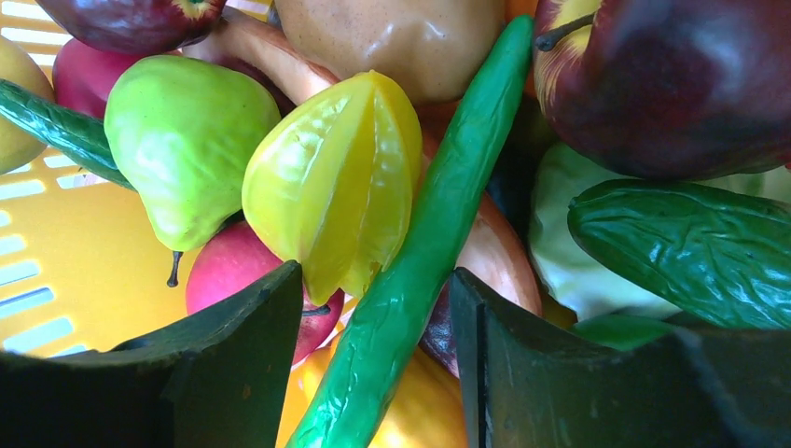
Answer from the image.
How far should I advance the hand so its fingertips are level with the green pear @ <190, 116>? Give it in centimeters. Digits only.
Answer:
4.3
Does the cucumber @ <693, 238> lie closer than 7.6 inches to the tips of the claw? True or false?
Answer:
True
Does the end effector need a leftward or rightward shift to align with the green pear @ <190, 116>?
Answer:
left
